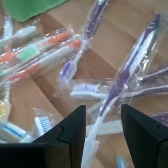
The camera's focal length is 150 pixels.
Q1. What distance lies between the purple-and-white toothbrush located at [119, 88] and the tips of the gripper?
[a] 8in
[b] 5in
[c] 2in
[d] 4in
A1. [c]

